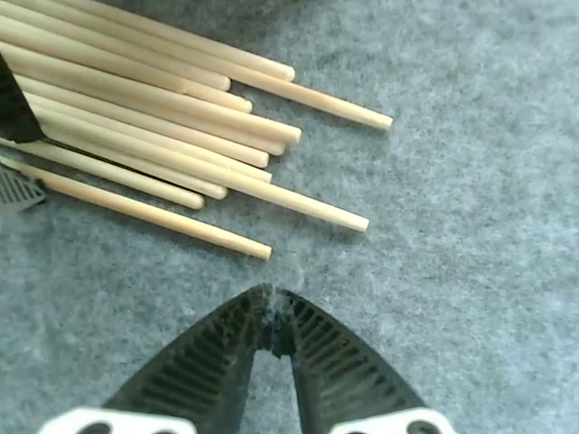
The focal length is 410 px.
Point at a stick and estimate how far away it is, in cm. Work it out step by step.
Location: (111, 201)
Opposite edges: (11, 168), (269, 253)
Size in the image = √((269 - 11)² + (253 - 168)²) = 272 px
Real size ≈ 9.7 cm
Distance from the camera = focal length × real size / size in the image = 410 × 9.7 / 272 = 14.6 cm
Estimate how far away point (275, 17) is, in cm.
15.4
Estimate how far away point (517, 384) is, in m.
0.13
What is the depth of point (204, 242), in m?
0.14
